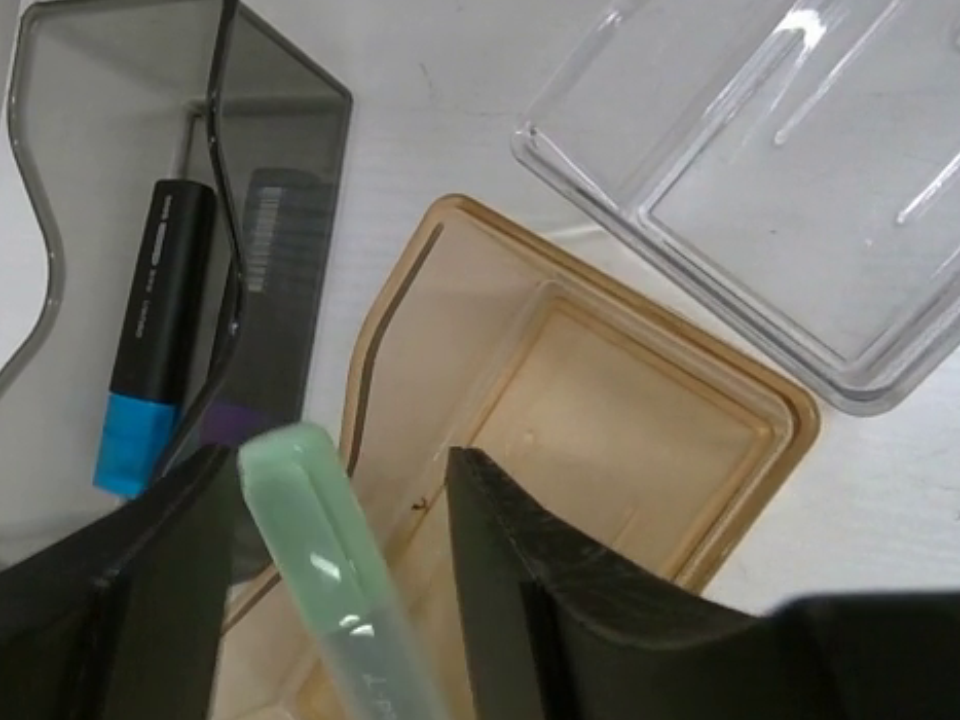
Operator: how far to the blue marker from the fingertips
Round it.
Robot: 13 cm
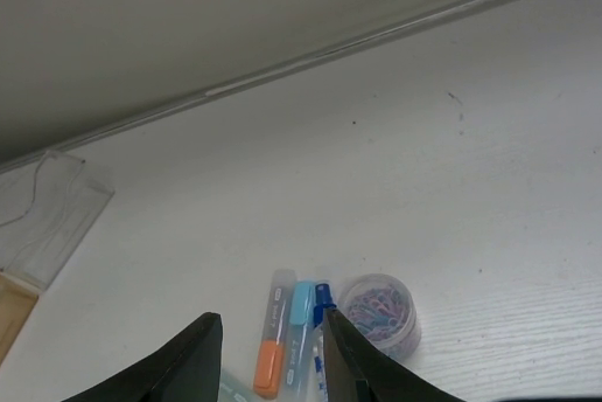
Operator: how far to the orange marker from the fingertips
Round it.
Robot: 26 cm
